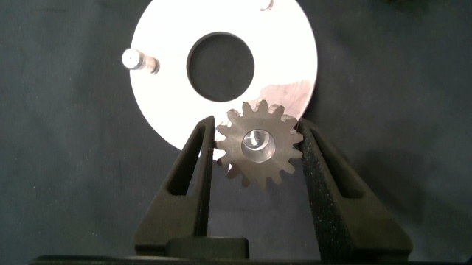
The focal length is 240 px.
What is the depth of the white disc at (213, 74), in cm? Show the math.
Actual span ≈ 13.5 cm
Opposite edges: (130, 74), (316, 74)
Span in pixels = 316 - 130 = 186 px
Depth = focal length * actual span / span in pixels = 240 * 13.5 / 186 = 17.4 cm
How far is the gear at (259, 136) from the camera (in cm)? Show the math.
Actual span ≈ 3.6 cm
Opposite edges: (257, 181), (261, 101)
Span in pixels = sqrt((261 - 257)^2 + (181 - 101)^2) = 80 px
Depth = focal length * actual span / span in pixels = 240 * 3.6 / 80 = 10.8 cm
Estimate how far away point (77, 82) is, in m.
0.190
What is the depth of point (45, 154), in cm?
20.0
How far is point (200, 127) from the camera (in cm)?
10.6
